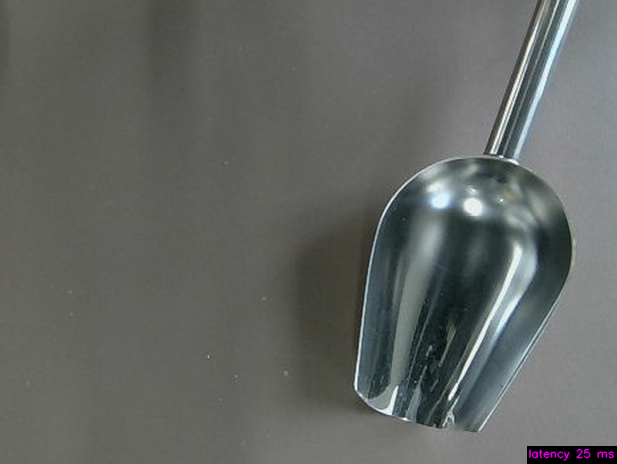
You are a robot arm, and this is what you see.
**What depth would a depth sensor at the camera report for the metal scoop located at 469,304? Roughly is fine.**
about 13 in

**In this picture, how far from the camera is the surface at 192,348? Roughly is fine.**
about 13 in

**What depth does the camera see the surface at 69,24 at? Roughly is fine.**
about 14 in

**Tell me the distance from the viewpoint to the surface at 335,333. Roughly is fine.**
about 13 in

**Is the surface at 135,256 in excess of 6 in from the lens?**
yes

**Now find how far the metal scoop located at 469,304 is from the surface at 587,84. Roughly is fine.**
about 6 in

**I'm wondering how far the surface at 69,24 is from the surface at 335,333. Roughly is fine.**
about 9 in

